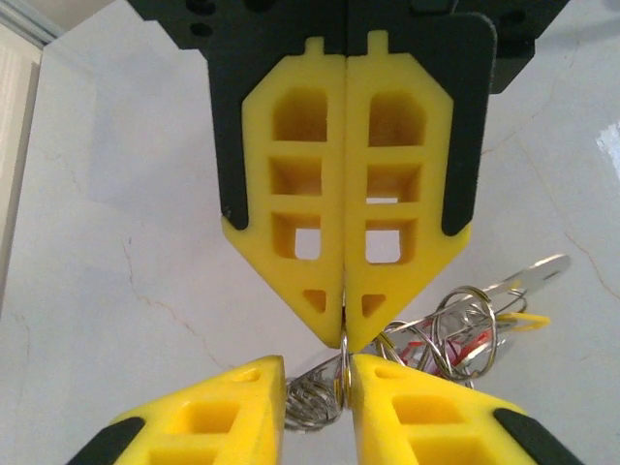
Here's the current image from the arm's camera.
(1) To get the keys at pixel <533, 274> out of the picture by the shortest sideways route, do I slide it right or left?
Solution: right
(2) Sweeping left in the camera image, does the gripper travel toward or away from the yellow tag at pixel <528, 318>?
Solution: away from
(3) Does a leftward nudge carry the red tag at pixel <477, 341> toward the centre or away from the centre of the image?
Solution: toward the centre
